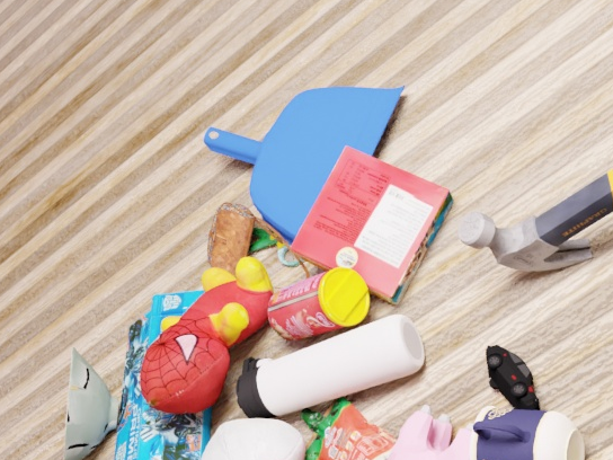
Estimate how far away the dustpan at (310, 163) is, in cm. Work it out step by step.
Edges: (402, 88), (272, 226)
Physical size across the line of sight ≈ 24.6 cm
Apparent size = √((402 - 272)² + (226 - 88)²) = 190 px
Focal length ≈ 1030 px
Depth = focal length × physical size / apparent size = 1030 × 24.6 / 190 = 133.4 cm
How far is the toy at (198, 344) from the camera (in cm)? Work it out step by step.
Edges: (255, 257), (158, 410)
Physical size across the line of sight ≈ 22.0 cm
Apparent size = √((255 - 158)² + (410 - 257)²) = 181 px
Depth = focal length × physical size / apparent size = 1030 × 22.0 / 181 = 125.2 cm
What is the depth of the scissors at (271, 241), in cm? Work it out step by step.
Edges: (249, 244), (301, 262)
Physical size across the line of sight ≈ 7.2 cm
Apparent size = √((301 - 249)² + (262 - 244)²) = 55 px
Depth = focal length × physical size / apparent size = 1030 × 7.2 / 55 = 134.8 cm
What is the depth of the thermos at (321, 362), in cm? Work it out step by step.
Edges: (236, 396), (422, 339)
Physical size across the line of sight ≈ 22.4 cm
Apparent size = √((422 - 236)² + (396 - 339)²) = 195 px
Depth = focal length × physical size / apparent size = 1030 × 22.4 / 195 = 118.3 cm
